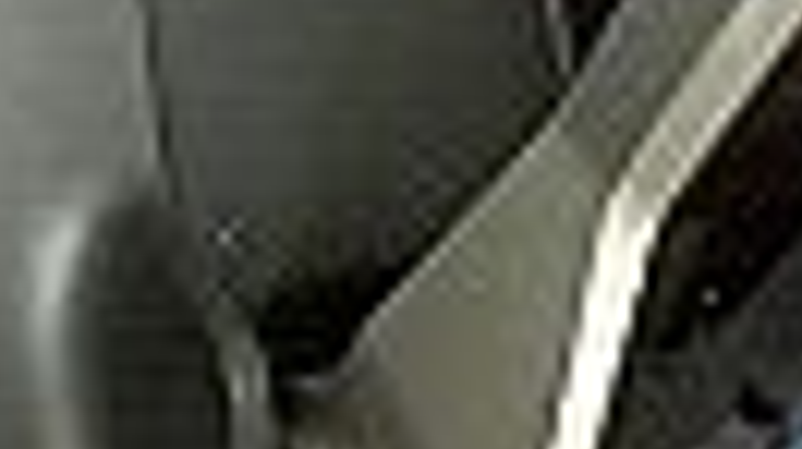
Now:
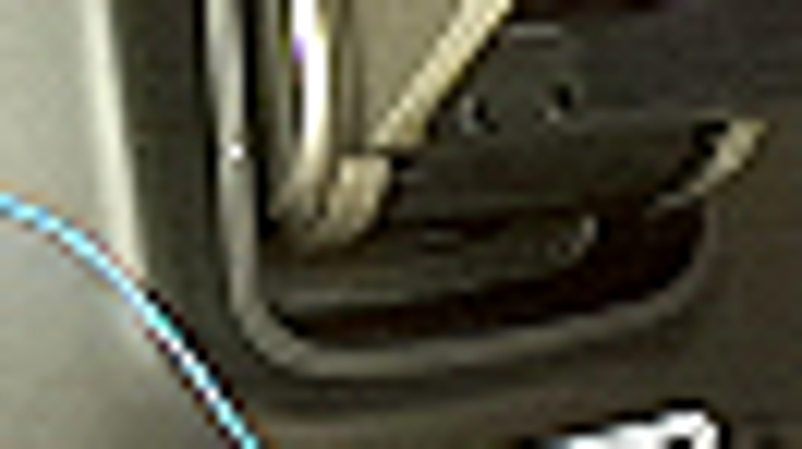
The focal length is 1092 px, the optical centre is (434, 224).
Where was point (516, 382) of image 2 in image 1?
out of view
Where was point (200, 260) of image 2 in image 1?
out of view
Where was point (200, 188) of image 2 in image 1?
out of view
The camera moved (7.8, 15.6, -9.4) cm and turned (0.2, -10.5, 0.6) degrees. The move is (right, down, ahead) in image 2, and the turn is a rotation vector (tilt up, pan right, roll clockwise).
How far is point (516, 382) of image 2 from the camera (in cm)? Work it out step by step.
Same point in image 1: out of view, so can't triangulate
Estimated depth ~ 44.1 cm
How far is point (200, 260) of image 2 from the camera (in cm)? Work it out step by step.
Same point in image 1: out of view, so can't triangulate
Estimated depth ~ 37.7 cm
